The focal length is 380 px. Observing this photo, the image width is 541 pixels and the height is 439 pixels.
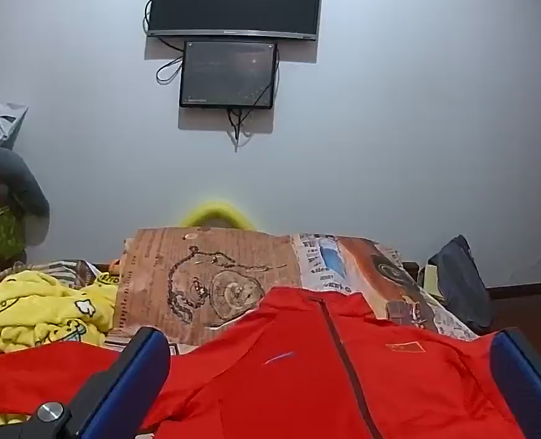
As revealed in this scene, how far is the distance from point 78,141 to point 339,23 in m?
1.290

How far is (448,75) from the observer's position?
1.595 metres

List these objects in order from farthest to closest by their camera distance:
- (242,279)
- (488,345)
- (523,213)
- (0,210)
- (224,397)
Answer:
1. (523,213)
2. (0,210)
3. (242,279)
4. (488,345)
5. (224,397)

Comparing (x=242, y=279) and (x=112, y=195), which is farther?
(x=112, y=195)

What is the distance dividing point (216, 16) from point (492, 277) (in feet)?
6.445

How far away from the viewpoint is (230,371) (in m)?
0.562

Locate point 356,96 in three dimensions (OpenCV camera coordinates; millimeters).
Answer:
(372, -551, 1608)

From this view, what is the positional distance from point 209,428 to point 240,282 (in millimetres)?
454

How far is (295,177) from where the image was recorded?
1689 millimetres

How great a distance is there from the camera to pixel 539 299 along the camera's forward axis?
1.858 metres

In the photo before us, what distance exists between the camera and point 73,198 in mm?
1645

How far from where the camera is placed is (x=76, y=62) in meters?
1.490

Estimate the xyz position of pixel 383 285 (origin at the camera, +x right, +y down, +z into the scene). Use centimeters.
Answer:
(27.1, 15.9, 88.1)

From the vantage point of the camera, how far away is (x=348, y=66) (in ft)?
5.155

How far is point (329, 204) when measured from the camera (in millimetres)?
1728

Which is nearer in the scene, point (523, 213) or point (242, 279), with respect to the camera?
point (242, 279)

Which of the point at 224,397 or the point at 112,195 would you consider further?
the point at 112,195

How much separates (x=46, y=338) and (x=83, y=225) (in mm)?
1250

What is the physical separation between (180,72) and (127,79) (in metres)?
0.245

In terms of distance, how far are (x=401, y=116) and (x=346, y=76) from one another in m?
0.318

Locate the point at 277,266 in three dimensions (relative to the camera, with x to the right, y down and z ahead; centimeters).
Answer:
(1.5, 11.3, 92.5)

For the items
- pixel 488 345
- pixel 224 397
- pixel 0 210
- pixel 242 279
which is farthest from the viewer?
pixel 0 210

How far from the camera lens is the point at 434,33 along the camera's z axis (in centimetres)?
154.0
